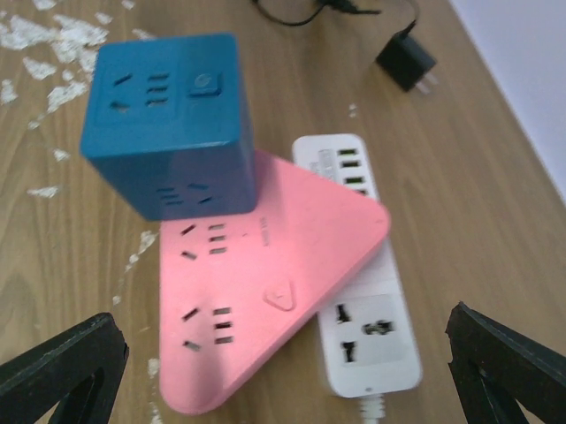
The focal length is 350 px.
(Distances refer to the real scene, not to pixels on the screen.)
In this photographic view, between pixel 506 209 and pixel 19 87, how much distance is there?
0.41 meters

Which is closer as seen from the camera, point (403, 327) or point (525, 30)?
point (403, 327)

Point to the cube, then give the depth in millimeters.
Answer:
[168, 119], 126 millimeters

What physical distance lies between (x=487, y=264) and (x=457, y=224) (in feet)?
0.14

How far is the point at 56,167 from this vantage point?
0.19m

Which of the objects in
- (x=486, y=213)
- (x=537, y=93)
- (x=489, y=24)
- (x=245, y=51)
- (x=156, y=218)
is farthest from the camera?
(x=489, y=24)

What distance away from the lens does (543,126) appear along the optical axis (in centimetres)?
42.5

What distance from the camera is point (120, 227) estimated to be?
0.634 ft

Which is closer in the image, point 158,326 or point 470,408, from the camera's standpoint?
point 470,408

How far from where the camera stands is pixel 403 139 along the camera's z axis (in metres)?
0.33

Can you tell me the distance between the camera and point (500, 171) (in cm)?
36.5

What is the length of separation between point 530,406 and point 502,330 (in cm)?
1.6

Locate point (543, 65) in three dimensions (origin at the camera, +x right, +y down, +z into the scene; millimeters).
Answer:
(318, -181, 420)

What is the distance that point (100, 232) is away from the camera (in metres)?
0.19

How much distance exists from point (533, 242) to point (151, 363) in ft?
1.16

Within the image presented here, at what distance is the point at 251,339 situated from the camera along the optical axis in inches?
5.94

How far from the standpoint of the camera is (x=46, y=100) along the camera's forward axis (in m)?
0.21

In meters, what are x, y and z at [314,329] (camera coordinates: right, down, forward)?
(0.018, 0.070, 0.210)

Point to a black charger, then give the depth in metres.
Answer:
(408, 63), 0.341 metres
